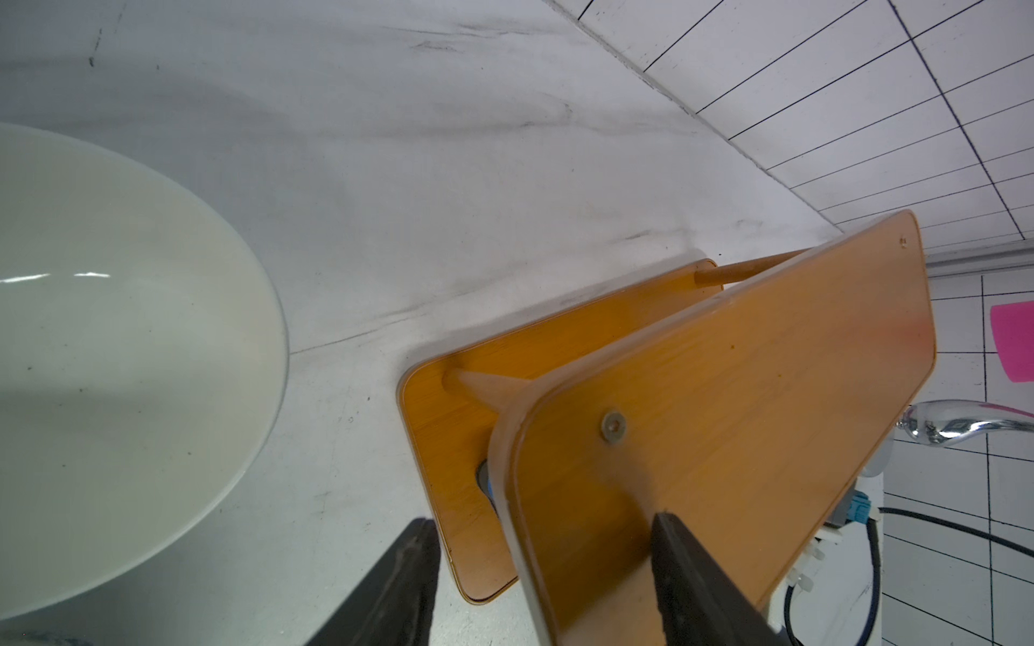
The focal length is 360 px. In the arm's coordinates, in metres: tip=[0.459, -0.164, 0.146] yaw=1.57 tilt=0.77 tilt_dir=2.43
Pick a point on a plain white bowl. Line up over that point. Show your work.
Plain white bowl: pixel (145, 332)
Spot straight below the gripper: (415, 442)
Offset right in the picture ≈ -0.109 m
Offset up in the picture ≈ 0.053 m
Picture right, in the arm's axes = (cos(yaw), sin(yaw)) = (cos(1.57), sin(1.57)) = (0.001, 1.000)
Picture up, in the arm's axes = (-sin(yaw), cos(yaw)) = (-1.000, 0.001)
Move = offset right * picture right + offset up * picture up = -0.109 * (0.001, 1.000) + 0.053 * (-1.000, 0.001) = (-0.053, -0.109) m
Goal = tip + move = (0.459, -0.164) + (-0.053, -0.109) = (0.406, -0.273) m
Distance to move = sqrt((-0.053)^2 + (-0.109)^2) = 0.121 m
Lined up before the move (within 0.02 m)? 0.121 >= 0.02, so no
